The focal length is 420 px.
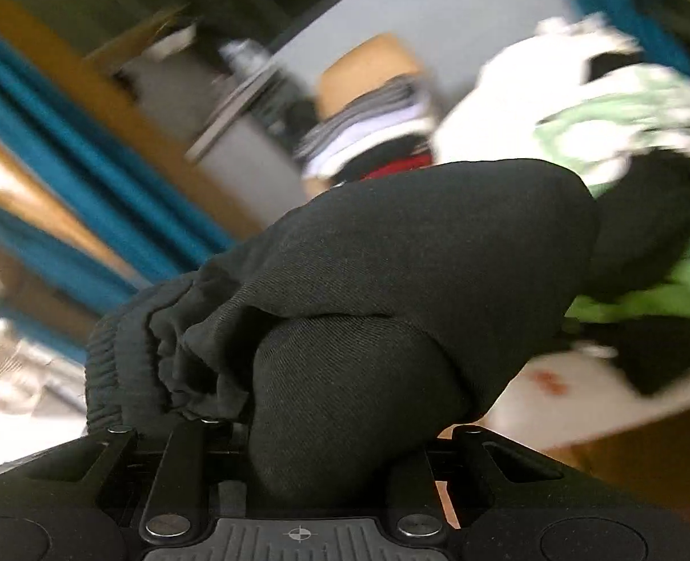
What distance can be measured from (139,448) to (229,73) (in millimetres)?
3258

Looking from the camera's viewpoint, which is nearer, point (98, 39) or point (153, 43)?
point (98, 39)

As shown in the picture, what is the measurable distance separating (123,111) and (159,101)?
87.1cm

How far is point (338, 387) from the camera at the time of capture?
7.6 cm

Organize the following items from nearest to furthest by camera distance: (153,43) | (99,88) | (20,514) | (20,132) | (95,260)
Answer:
(20,514)
(20,132)
(99,88)
(95,260)
(153,43)

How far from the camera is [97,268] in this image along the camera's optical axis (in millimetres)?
1954

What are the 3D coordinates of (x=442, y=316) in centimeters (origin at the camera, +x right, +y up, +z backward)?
(1.8, -0.7, -8.0)

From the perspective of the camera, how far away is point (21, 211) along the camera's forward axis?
169.3cm

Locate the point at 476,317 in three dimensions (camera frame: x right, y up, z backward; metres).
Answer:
(0.026, -0.007, -0.082)

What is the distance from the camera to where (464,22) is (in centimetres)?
207.1

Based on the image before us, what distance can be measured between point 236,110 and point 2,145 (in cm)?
131.2

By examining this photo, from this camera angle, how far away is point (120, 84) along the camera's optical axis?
1.87 m

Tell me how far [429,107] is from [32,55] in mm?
1725

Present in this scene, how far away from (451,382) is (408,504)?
0.03 metres

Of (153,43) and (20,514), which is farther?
(153,43)

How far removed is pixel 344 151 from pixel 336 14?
4.881ft

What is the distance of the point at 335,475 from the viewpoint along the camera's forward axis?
0.242 feet

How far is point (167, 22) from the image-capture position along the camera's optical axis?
94.38 inches

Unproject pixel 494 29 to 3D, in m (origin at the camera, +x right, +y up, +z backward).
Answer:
(0.883, 1.415, -2.031)

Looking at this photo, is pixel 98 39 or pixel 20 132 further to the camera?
pixel 98 39

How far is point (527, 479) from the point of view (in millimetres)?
74

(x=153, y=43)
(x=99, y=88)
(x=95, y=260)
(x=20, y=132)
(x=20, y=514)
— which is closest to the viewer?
(x=20, y=514)

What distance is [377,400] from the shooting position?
7.5cm
